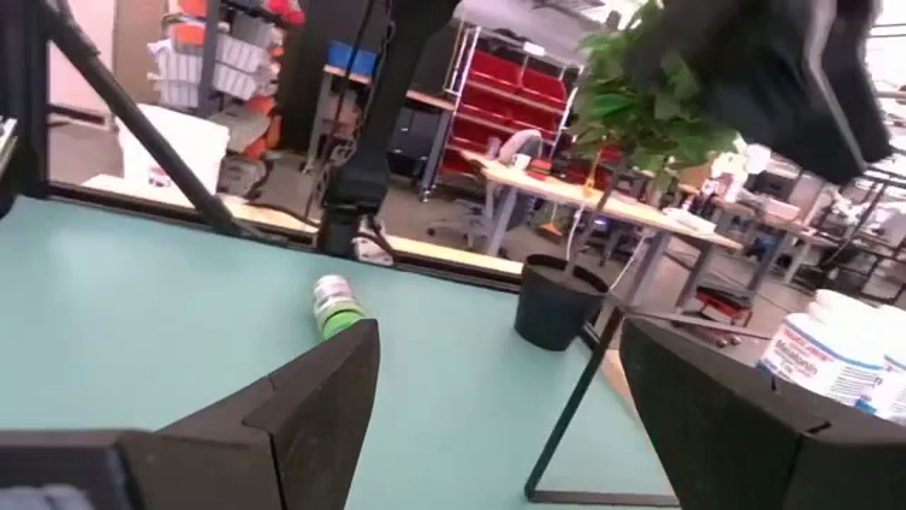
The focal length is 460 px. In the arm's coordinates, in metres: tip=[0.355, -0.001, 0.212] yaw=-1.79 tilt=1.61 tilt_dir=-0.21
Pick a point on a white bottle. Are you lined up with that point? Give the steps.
White bottle: pixel (823, 354)
Going straight down, the gripper lands: below the image
Gap right in the image ≈ 0.243 m
Gap up in the image ≈ 0.157 m
Image right, in the arm's axes = (cos(yaw), sin(yaw)) = (cos(-1.79), sin(-1.79)) = (-0.217, -0.976)
Image up, in the arm's axes = (-sin(yaw), cos(yaw)) = (0.976, -0.217)
Move = gap right × image right + gap up × image up = 0.243 × (-0.217, -0.976) + 0.157 × (0.976, -0.217) = (0.101, -0.271) m
Target = tip + move = (0.355, -0.001) + (0.101, -0.271) = (0.456, -0.272) m
Distance to move = √(0.101² + (-0.271)²) = 0.289 m
Lined up (within 0.02 m)? 0.289 ≥ 0.02, so no
